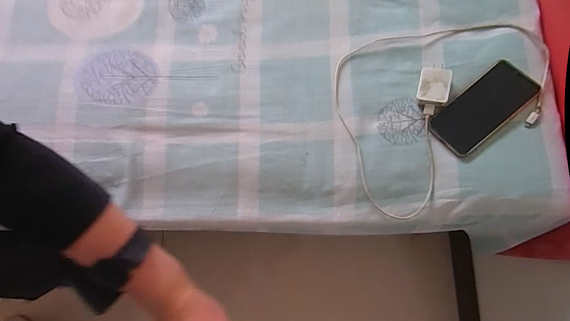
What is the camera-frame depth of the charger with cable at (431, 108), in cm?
50.6
